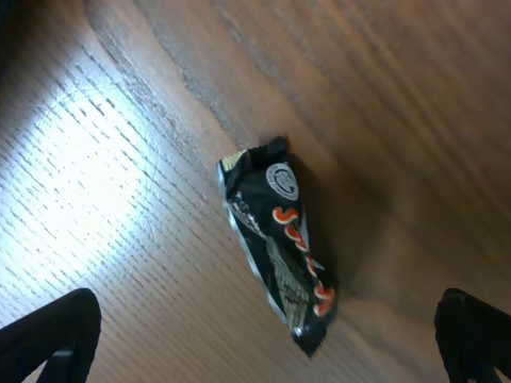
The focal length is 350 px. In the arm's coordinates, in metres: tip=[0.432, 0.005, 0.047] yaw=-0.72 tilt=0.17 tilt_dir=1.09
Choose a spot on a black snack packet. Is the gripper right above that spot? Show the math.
Black snack packet: at (259, 184)
Where the gripper would land: (270, 257)
Error right in the picture ≈ -0.005 m
Error up in the picture ≈ 0.028 m
Picture right, in the arm's axes = (cos(yaw), sin(yaw)) = (cos(-0.72), sin(-0.72)) = (0.752, -0.659)
Picture up, in the arm's axes = (-sin(yaw), cos(yaw)) = (0.659, 0.752)
Move = error right * picture right + error up * picture up = -0.005 * (0.752, -0.659) + 0.028 * (0.659, 0.752) = (0.015, 0.024) m
Target = tip + move = (0.432, 0.005) + (0.015, 0.024) = (0.447, 0.029) m
Length of the move = sqrt(0.015^2 + 0.024^2) = 0.028 m
Lined up (within 0.02 m)? 0.028 >= 0.02, so no
